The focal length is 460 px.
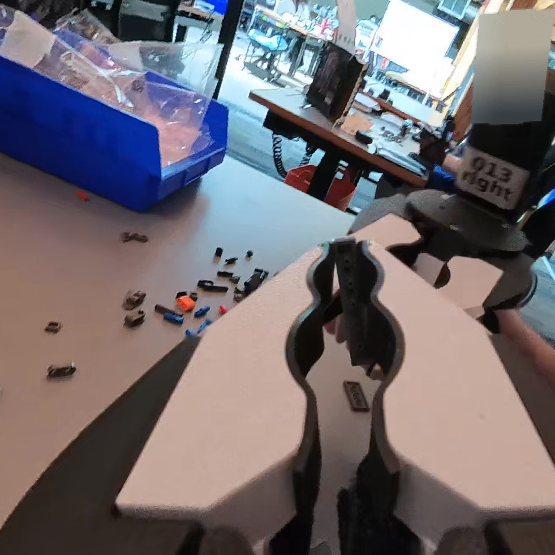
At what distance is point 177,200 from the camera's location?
1.969 ft

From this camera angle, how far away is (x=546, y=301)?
123.52 inches

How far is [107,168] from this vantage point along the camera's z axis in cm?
51.8

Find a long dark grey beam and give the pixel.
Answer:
(354,310)

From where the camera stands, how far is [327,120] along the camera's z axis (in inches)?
74.27

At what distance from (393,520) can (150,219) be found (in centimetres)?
45.4

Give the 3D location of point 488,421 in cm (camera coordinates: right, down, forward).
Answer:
(3.5, 2.4, 7.0)

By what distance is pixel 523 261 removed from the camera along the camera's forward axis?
22.9cm

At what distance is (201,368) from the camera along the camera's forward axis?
89 mm

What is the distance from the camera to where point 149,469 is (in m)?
0.071

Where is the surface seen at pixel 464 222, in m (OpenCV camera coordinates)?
(0.108, -0.031, 0.246)

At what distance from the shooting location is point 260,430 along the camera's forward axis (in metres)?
0.074
